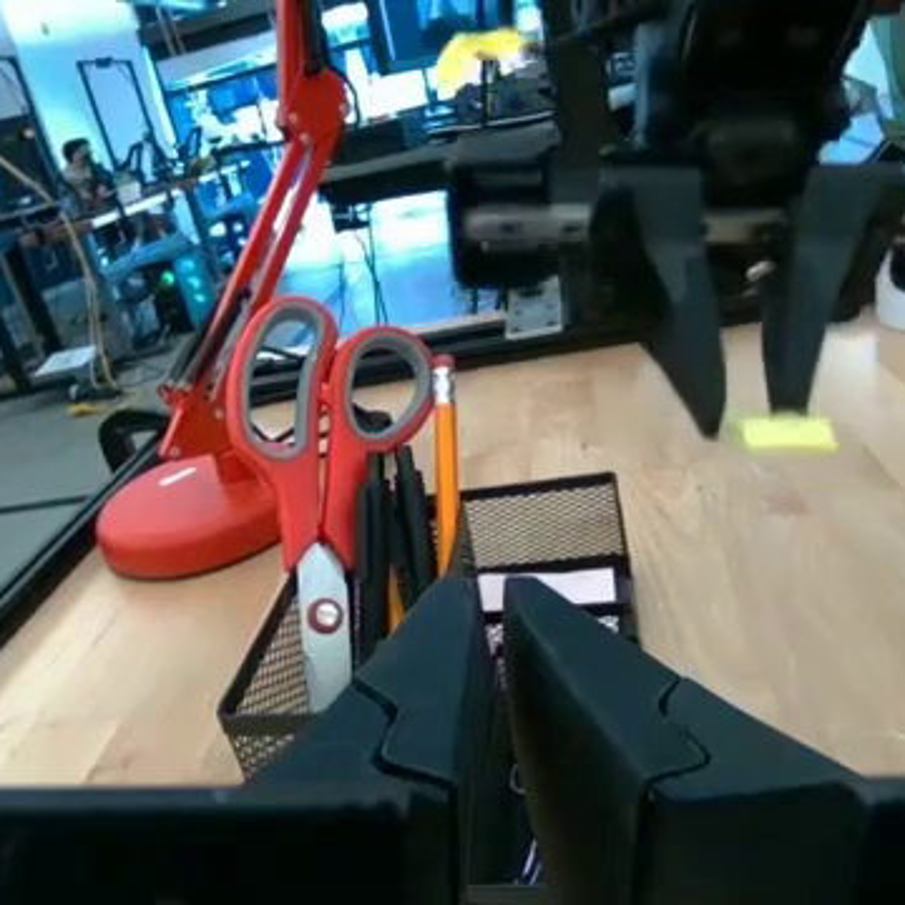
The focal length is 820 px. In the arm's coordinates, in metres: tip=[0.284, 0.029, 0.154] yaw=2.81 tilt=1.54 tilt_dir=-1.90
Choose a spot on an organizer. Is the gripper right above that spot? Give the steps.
Organizer: pixel (561, 526)
Going straight down, the gripper lands: below the image
Error right in the image ≈ 0.038 m
Error up in the image ≈ 0.244 m
Image right, in the arm's axes = (cos(yaw), sin(yaw)) = (cos(2.81), sin(2.81)) = (-0.946, 0.326)
Image up, in the arm's axes = (-sin(yaw), cos(yaw)) = (-0.326, -0.946)
Move = error right × image right + error up × image up = 0.038 × (-0.946, 0.326) + 0.244 × (-0.326, -0.946) = (-0.115, -0.218) m
Goal = tip + move = (0.284, 0.029) + (-0.115, -0.218) = (0.169, -0.189) m
Distance to move = √((-0.115)² + (-0.218)²) = 0.246 m
Lined up (within 0.02 m)? 0.246 ≥ 0.02, so no
